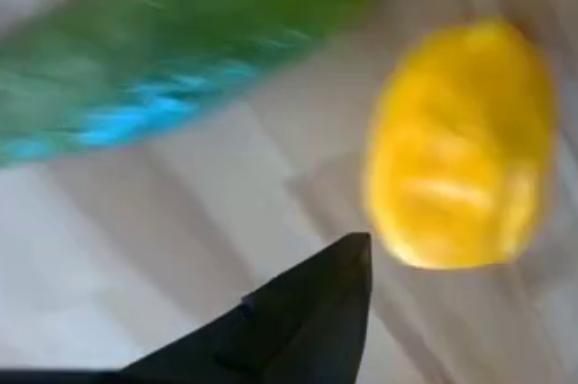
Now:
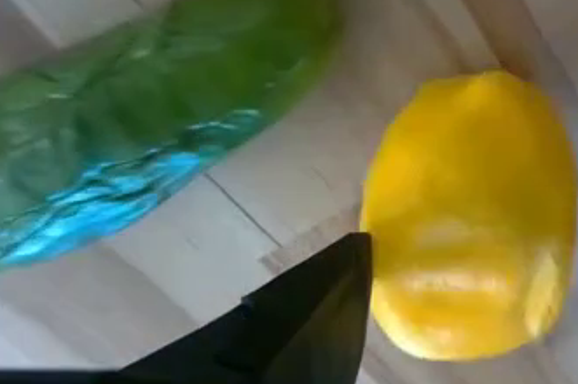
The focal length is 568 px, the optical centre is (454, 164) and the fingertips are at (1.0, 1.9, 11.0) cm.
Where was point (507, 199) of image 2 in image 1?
[496, 125]
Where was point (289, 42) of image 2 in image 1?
out of view
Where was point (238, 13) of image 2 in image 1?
out of view
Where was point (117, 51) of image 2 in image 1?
out of view
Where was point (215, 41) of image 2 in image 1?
out of view
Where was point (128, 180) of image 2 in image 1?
[193, 80]
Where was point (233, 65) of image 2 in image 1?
out of view
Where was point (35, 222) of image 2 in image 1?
[114, 108]
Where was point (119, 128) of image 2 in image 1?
[191, 35]
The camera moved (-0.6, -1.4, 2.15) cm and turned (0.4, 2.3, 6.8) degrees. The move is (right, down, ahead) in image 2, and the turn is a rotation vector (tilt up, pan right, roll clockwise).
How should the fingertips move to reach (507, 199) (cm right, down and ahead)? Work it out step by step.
In image 1: (496, 125)
Lens distortion: small
Without the rotation = (496, 125) rotated by (-0.4, -2.3, -6.8) degrees = (469, 126)
Parallax in y = 126 − 199 = -73 px
Pixels from centre = 126 − 164 = -38 px
Depth = (focal length × move down − pixels from centre × move ahead) ÷ parallax = (568 × (-1.4) − (-38) × 2.15) ÷ (-73) = (-795.2 − (-81.7)) ÷ (-73) = -713.5 ÷ (-73) = 9.8 cm
Right of the camera = (x − centre x) × depth ÷ focal length = (507 − 454) × 9.8 ÷ 568 = 0.9 cm
Down from the camera = (y − centre y) × depth ÷ focal length = (199 − 164) × 9.8 ÷ 568 = 0.6 cm
Offset = (right, down, depth) − fingertips = (0.9, 0.6, 9.8) − (1.0, 1.9, 11.0) = (-0.1, -1.3, -1.2) cm
Between the fingers? maybe
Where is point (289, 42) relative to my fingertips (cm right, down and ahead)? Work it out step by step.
In image 1: out of view, so can't triangulate
Depth ≈ 10.6 cm
Right of the camera = (x − centre x) × depth ÷ focal length = (289 − 454) × 10.6 ÷ 568 = -3.1 cm
Down from the camera = (y − centre y) × depth ÷ focal length = (42 − 164) × 10.6 ÷ 568 = -2.3 cm
Offset = (right, down, depth) − fingertips = (-3.1, -2.3, 10.6) − (1.0, 1.9, 11.0) = (-4.1, -4.2, -0.4) cm
Between the fingers? no
